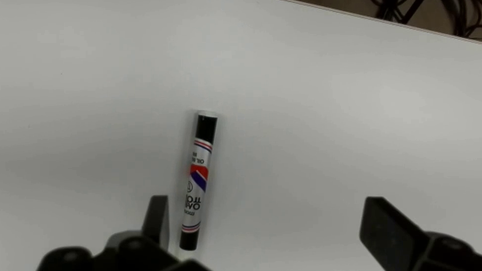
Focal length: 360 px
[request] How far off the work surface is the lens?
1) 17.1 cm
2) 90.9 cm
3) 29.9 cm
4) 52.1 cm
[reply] 3
